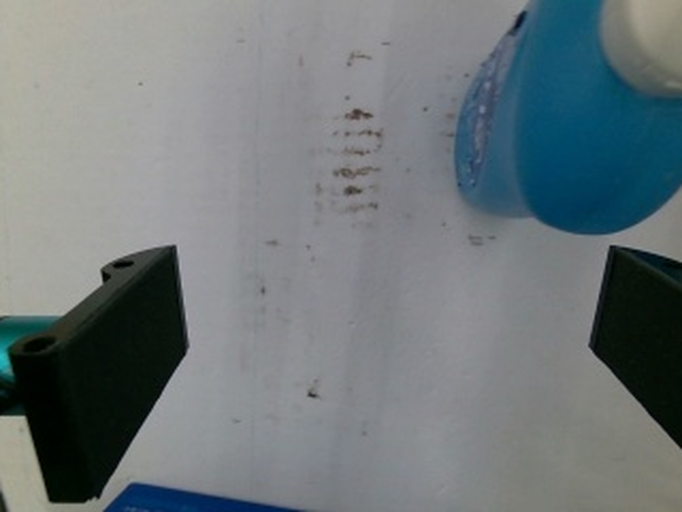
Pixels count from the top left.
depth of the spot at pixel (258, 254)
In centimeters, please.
Roughly 29.9 centimeters from the viewpoint.
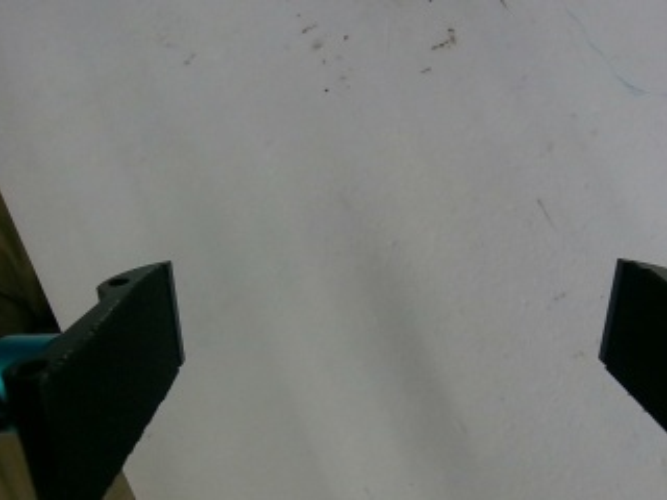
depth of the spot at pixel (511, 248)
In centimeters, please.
Roughly 21.1 centimeters from the viewpoint.
